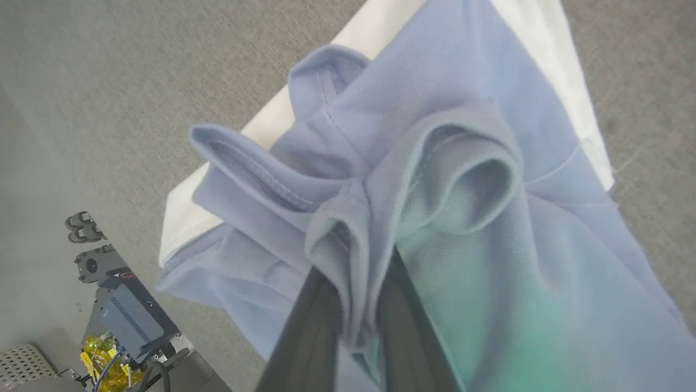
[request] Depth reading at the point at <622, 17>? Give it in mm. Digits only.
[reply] 101
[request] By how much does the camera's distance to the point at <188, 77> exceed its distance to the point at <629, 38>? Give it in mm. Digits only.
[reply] 54
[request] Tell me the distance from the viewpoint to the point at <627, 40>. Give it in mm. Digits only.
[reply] 99
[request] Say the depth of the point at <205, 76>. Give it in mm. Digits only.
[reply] 150
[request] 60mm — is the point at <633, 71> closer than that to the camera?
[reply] No.
